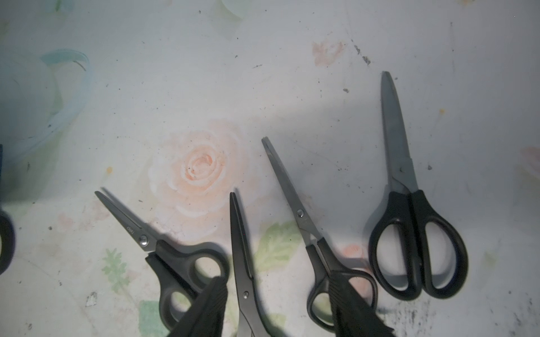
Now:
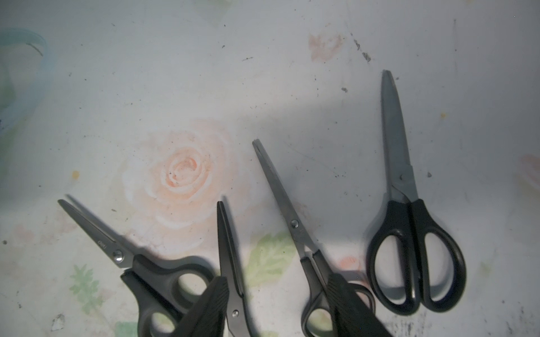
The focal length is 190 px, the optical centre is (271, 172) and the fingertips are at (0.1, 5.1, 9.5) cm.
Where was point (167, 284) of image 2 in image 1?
[185, 266]
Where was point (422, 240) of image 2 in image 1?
[423, 229]
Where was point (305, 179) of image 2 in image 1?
[309, 172]
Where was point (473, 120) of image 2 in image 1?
[472, 115]
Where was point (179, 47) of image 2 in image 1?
[198, 58]
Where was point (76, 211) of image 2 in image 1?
[110, 201]
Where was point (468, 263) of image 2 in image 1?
[470, 251]
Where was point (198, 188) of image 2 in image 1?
[213, 181]
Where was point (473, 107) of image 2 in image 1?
[471, 103]
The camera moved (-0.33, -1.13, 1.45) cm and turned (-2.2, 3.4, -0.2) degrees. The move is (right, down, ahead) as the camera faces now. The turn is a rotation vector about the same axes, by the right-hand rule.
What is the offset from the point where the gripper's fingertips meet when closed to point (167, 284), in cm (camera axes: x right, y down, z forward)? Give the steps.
Match in image 1: (185, 266)
Lens distortion: small
With the camera's turn undone = (185, 266) rotated by (2.2, -3.4, 0.2) degrees = (172, 259)
Disparity in y = 259 - 284 = -25 px
Pixels from centre = 259 - 172 = 87 px
Depth = (focal length * move down - pixels from centre * move ahead) / disparity = (190 * (-1.13) - 87 * 1.45) / (-25) = (-214.7 - 126.15) / (-25) = -340.85 / (-25) = 13.6 cm
Right of the camera ≈ -7.5 cm
Down from the camera ≈ 7.5 cm
Offset = (right, down, depth) - fingertips = (-7.5, 7.5, 13.6) - (0.1, 5.1, 9.5) = (-7.6, 2.4, 4.1) cm
Would closing now pinch that exact spot? no
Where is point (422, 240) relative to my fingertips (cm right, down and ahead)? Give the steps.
Match in image 1: (423, 229)
Lens distortion: small
With the camera's turn undone = (423, 229) rotated by (2.2, -3.4, 0.2) degrees = (404, 219)
Disparity in y = 219 - 240 = -21 px
Pixels from centre = 219 - 172 = 47 px
Depth = (focal length * move down - pixels from centre * move ahead) / disparity = (190 * (-1.13) - 47 * 1.45) / (-21) = (-214.7 - 68.15) / (-21) = -282.85 / (-21) = 13.5 cm
Right of the camera ≈ 10.8 cm
Down from the camera ≈ 4.5 cm
Offset = (right, down, depth) - fingertips = (10.8, 4.5, 13.5) - (0.1, 5.1, 9.5) = (10.7, -0.6, 4.0) cm
Would closing now pinch that exact spot? no
